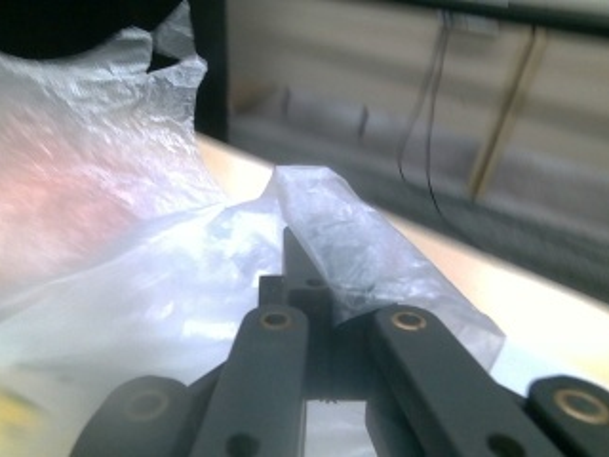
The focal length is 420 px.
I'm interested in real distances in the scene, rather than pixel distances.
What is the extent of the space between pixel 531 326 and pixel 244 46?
1.590 metres

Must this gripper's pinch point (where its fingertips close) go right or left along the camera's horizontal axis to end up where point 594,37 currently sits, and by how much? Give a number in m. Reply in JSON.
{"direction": "right", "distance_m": 0.733}

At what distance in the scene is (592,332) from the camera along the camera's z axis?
0.384 metres

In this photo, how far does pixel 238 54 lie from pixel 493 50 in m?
0.969

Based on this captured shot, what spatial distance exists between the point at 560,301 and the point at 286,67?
144.7cm

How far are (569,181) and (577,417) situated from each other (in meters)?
1.872

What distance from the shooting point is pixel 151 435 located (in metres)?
0.051

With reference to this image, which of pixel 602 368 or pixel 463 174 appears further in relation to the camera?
pixel 463 174

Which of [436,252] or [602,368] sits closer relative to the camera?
[602,368]

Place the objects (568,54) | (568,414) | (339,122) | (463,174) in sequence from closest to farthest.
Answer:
(568,414) → (568,54) → (463,174) → (339,122)

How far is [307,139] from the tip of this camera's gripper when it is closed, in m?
1.845

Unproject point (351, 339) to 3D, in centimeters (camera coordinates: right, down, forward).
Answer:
(0.9, 2.2, 8.2)

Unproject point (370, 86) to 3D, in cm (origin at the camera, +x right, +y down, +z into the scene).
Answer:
(23.5, -51.3, 150.9)

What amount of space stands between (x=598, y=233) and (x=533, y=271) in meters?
0.322

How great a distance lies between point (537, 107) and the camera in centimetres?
129.1

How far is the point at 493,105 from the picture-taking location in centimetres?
134.1

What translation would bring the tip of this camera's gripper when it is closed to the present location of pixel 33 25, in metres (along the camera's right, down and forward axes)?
(-0.559, -0.423, 0.697)

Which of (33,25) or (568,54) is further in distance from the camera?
(568,54)

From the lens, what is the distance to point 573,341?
1.232 feet

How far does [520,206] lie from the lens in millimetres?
1562

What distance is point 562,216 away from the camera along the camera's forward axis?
4.988ft

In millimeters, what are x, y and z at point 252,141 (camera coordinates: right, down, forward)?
(-245, -402, 1909)

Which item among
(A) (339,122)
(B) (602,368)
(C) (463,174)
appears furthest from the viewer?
(A) (339,122)

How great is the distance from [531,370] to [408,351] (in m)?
0.339

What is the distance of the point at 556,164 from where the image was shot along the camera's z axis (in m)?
1.398

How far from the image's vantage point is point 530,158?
139.9cm

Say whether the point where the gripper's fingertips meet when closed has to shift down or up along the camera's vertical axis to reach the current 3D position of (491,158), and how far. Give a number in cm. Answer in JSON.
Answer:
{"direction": "up", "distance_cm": 24.5}
